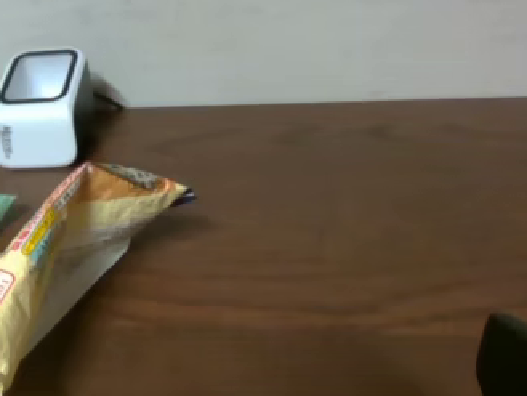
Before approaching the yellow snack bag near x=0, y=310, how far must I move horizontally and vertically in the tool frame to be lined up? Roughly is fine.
left 0.10 meters, down 0.09 meters
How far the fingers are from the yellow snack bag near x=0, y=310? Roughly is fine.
0.18 meters
